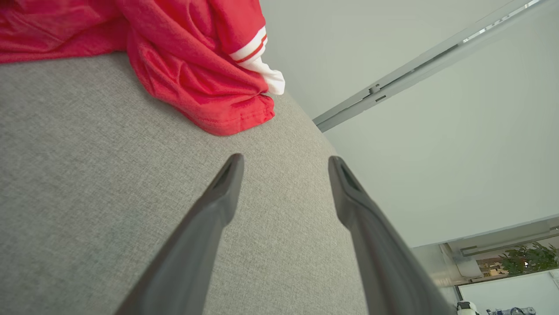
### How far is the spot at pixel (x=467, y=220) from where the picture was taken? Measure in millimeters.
Roughly 988 mm.

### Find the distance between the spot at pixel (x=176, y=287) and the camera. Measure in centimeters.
Roughly 5.6 cm.

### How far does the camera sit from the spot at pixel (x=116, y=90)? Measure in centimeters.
Roughly 14.9 cm.

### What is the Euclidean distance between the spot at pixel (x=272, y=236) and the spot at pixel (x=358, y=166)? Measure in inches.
Roughly 29.9 in.

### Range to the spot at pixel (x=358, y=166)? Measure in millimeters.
Roughly 886 mm.

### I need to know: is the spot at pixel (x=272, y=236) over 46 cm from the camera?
No.

